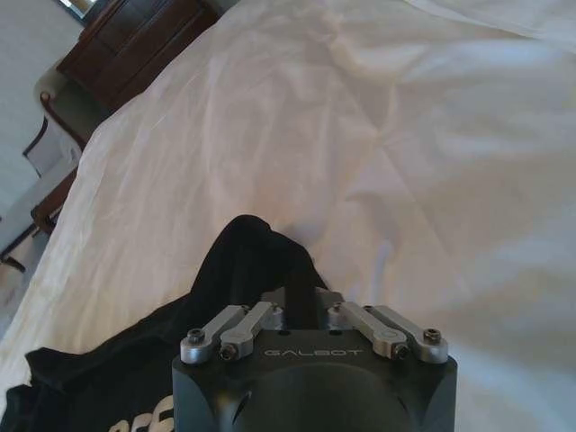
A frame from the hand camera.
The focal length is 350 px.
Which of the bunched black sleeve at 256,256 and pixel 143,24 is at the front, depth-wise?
Going with the bunched black sleeve at 256,256.
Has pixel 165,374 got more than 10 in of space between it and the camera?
Yes.
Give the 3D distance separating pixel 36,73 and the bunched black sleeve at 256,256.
Somewhere around 356.3 cm.
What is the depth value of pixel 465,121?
Somewhere near 31.4 cm.
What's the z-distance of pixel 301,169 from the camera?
I'd say 42.9 cm.
